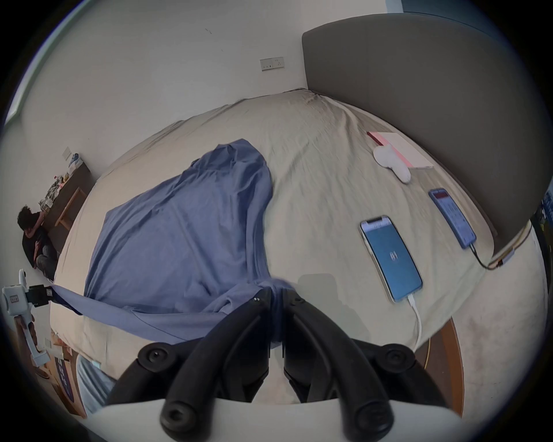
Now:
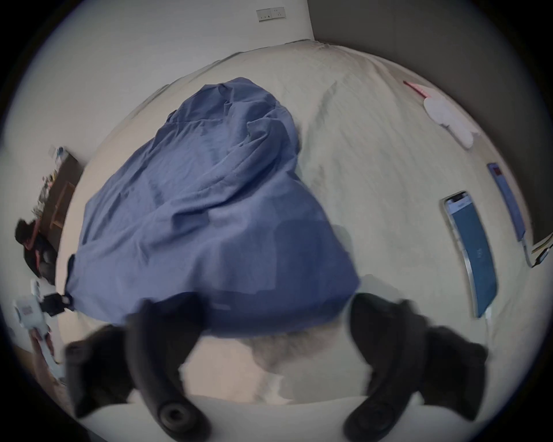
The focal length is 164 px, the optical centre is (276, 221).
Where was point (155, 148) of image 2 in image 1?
[181, 184]
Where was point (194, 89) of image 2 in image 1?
[207, 135]
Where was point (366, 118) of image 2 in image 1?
[318, 173]
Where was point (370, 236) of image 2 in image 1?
[302, 240]
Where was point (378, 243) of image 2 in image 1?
[307, 243]
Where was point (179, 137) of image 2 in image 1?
[202, 179]
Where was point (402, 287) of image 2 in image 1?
[319, 265]
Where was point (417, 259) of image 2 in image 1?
[330, 252]
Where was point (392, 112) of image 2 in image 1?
[341, 166]
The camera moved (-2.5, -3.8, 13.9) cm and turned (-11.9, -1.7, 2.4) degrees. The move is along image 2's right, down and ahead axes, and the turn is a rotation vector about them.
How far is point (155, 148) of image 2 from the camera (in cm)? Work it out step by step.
In image 1: (181, 184)
Lens distortion: too large to triangulate
Depth ≈ 21.4 cm
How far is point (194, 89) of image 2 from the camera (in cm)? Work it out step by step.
In image 1: (207, 135)
Lens distortion: too large to triangulate
Depth ≈ 37.1 cm
